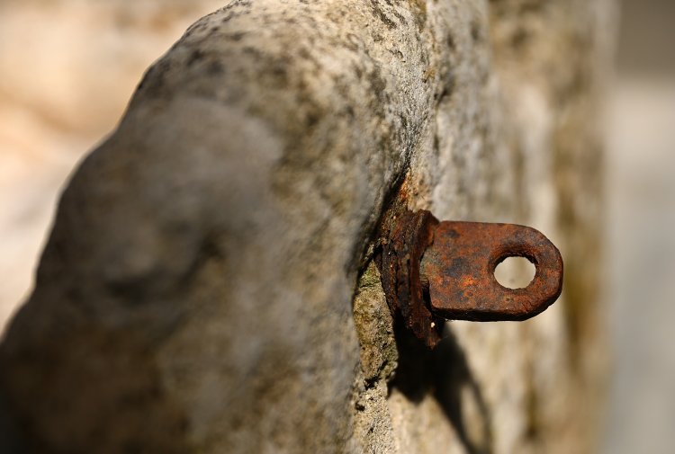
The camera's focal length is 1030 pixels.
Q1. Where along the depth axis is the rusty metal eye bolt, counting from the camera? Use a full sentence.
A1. The range from the camera to the rusty metal eye bolt is 39.9cm.

